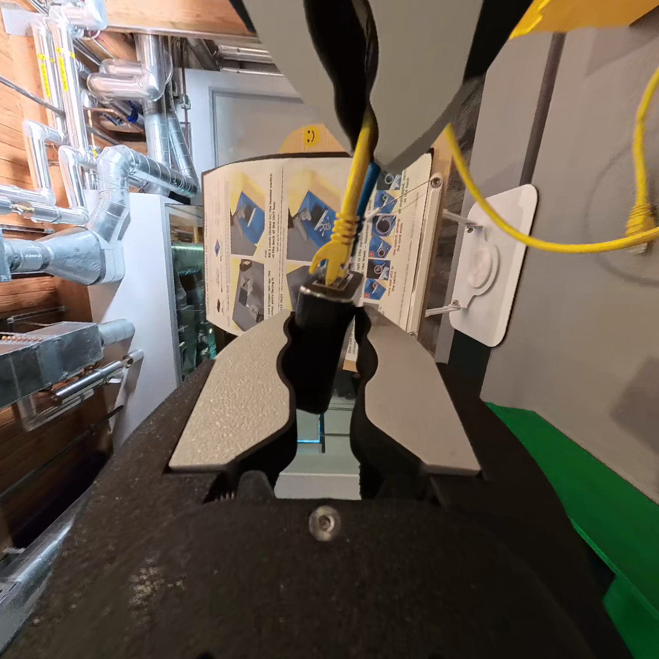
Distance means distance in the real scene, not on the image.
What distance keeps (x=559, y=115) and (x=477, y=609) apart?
0.480 meters

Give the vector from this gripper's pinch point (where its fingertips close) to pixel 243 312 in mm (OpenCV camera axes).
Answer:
(-151, -22, 345)

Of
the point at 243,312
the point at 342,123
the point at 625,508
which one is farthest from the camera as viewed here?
the point at 243,312

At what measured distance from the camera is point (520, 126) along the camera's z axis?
390mm

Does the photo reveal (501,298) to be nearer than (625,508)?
No

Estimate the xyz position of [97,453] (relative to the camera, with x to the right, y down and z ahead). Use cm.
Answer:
(-257.8, 138.1, 307.0)

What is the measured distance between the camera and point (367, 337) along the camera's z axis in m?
0.105

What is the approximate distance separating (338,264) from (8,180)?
345.7 cm

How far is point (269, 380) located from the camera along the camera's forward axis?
0.085 m

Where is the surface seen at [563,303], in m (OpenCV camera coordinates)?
(0.259, -0.029, 0.306)

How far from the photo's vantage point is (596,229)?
0.276 meters

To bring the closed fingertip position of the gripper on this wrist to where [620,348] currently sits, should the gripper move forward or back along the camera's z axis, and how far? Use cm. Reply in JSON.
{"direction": "forward", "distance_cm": 10.5}

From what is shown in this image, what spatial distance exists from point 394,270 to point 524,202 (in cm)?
19.3

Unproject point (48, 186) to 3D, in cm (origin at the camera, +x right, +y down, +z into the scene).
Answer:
(-211.2, -107.7, 207.9)

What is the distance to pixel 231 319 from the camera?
509 millimetres

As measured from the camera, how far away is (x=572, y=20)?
24.9cm

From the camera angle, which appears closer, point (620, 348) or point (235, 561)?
point (235, 561)

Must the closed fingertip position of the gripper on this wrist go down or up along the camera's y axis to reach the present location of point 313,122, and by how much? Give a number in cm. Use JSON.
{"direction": "up", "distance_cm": 264.6}

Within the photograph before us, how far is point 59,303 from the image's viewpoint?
2652mm

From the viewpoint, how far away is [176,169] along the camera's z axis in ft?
10.167

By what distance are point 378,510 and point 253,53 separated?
517.1cm

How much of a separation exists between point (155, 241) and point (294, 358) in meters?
3.010

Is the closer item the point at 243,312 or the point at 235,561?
the point at 235,561

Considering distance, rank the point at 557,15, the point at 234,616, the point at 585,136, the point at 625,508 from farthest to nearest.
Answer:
the point at 585,136
the point at 557,15
the point at 625,508
the point at 234,616

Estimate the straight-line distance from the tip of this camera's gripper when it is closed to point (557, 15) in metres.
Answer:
0.349

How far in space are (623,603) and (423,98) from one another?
0.394 meters

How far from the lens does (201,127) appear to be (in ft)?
11.264
